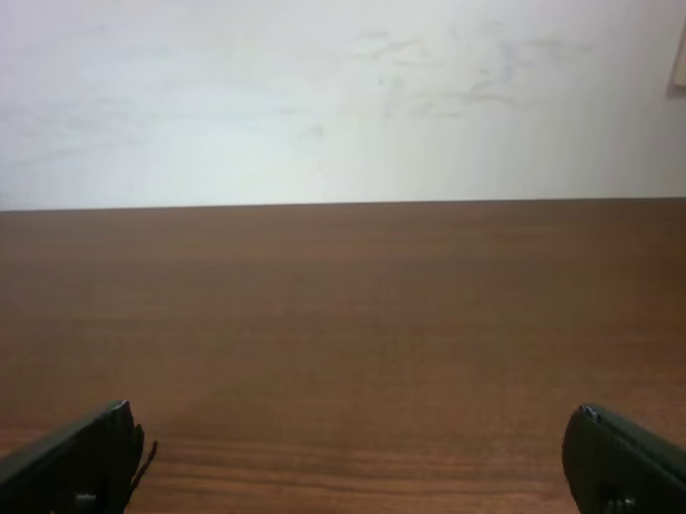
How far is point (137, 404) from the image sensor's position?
331 mm

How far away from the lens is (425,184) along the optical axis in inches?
23.97

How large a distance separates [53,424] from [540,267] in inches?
17.01

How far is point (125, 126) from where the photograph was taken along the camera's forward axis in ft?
1.96

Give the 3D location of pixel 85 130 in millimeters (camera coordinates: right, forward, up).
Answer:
(-335, 603, 164)

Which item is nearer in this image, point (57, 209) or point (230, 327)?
point (230, 327)

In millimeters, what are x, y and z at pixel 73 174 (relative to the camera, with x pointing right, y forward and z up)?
(-369, 636, 112)

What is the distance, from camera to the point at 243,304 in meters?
0.43

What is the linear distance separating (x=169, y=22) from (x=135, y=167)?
7.66 inches

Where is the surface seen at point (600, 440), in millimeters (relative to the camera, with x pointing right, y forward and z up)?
(46, 82, -33)

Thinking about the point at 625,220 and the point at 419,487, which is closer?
the point at 419,487

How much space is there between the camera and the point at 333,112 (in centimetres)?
56.9

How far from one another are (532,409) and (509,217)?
0.30m

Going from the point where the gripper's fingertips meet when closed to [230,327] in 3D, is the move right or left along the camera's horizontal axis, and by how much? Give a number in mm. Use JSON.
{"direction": "left", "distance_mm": 98}

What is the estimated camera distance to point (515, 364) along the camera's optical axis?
34.4cm

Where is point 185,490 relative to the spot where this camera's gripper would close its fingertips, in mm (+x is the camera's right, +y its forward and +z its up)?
(-94, 177, -102)

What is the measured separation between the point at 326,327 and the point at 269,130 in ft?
0.99

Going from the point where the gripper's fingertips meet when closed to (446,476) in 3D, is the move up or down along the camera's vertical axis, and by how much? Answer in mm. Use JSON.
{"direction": "down", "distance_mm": 94}

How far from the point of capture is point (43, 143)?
0.61 meters

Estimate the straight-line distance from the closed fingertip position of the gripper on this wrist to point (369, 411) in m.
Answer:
0.23

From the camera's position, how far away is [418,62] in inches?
21.01

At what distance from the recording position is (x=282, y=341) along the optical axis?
0.38m

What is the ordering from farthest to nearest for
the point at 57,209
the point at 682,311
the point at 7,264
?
1. the point at 57,209
2. the point at 7,264
3. the point at 682,311

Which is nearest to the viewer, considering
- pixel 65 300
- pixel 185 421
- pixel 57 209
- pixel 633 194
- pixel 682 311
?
pixel 185 421

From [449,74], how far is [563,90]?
0.14 metres

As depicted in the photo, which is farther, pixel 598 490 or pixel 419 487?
pixel 419 487

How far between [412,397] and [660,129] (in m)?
0.48
